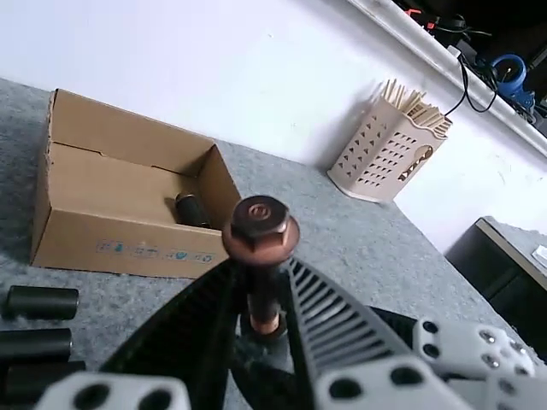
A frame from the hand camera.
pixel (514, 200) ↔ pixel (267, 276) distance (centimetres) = 134.9
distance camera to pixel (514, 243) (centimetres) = 119.3
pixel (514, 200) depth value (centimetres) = 122.2
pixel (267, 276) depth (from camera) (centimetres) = 11.0
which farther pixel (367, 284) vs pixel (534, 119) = pixel (534, 119)
